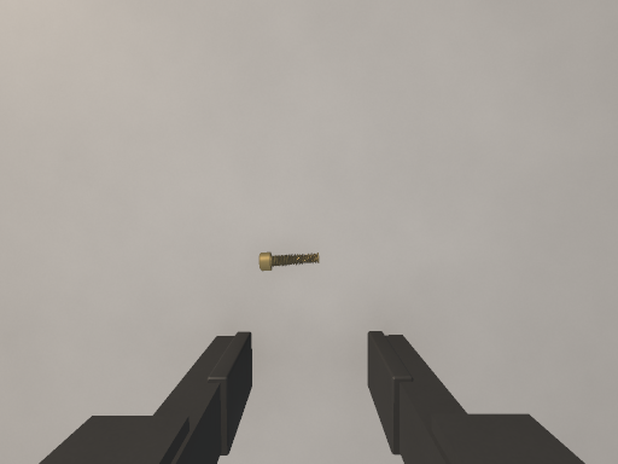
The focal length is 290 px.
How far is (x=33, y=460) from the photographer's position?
12.8cm

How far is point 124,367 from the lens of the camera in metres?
0.127

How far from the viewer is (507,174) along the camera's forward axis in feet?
0.404

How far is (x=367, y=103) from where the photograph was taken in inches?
4.81

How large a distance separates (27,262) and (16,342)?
0.117ft

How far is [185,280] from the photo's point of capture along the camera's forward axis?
0.411 ft

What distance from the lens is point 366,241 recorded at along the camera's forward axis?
0.408 feet

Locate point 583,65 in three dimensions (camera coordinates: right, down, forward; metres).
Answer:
(0.116, -0.070, 0.121)

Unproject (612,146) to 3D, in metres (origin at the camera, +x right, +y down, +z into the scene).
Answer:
(0.130, -0.036, 0.123)

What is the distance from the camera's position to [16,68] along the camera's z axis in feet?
0.400

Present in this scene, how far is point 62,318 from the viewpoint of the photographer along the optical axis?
126 millimetres

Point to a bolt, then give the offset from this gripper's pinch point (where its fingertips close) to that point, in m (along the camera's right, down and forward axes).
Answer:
(285, 260), offset (-0.010, -0.043, -0.005)
